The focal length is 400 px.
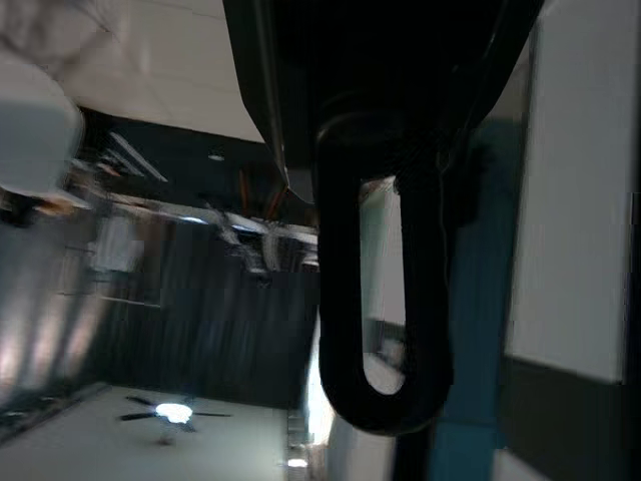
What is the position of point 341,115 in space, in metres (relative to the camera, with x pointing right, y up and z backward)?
(0.003, 0.020, -0.061)

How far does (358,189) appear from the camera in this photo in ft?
0.218

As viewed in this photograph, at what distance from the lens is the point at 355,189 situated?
66 millimetres

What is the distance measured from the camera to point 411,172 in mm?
63

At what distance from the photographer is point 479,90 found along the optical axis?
6.7cm

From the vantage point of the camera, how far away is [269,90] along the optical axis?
6.6 cm

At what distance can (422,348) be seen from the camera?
0.204 ft

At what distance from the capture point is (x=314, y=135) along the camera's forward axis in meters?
0.065

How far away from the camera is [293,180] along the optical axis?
80 millimetres

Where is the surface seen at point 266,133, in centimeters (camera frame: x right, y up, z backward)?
(-1.1, 2.0, -7.3)

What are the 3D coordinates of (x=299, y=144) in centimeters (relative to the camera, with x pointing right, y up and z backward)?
(-0.4, 1.8, -7.2)

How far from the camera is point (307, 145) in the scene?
0.233 feet
